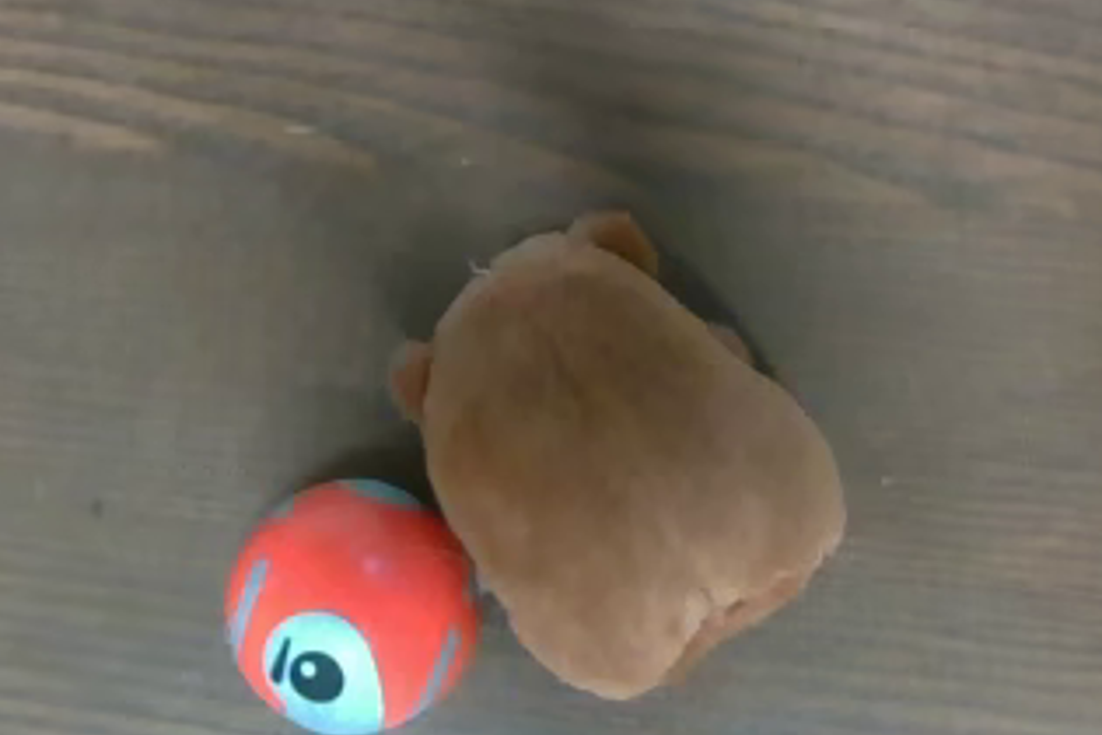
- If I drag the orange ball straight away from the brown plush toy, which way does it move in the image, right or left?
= left
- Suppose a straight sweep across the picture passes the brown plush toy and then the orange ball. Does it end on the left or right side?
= left
